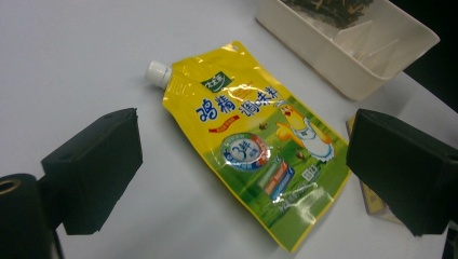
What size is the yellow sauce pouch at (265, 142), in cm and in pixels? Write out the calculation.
Real span ≈ 19.8 cm
Edges: (187, 57), (326, 208)
Span in the image = √((326 - 187)² + (208 - 57)²) = 205 px
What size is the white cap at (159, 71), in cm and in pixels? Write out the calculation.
Real span ≈ 2.0 cm
Edges: (154, 84), (162, 64)
Span in the image = √((162 - 154)² + (84 - 64)²) = 22 px
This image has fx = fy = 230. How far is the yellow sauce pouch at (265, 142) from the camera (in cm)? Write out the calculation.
Distance from the camera = focal length × real span / span in the image = 230 × 19.8 / 205 = 22.2 cm
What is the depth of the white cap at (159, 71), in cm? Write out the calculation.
Distance from the camera = focal length × real span / span in the image = 230 × 2.0 / 22 = 20.9 cm
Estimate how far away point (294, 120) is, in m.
0.235
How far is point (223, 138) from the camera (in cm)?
20.6
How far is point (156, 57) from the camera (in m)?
0.254
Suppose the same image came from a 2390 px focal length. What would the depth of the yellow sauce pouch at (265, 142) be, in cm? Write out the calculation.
Distance from the camera = focal length × real span / span in the image = 2390 × 19.8 / 205 = 230.8 cm
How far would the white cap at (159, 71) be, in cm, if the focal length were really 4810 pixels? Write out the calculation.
Distance from the camera = focal length × real span / span in the image = 4810 × 2.0 / 22 = 437.3 cm
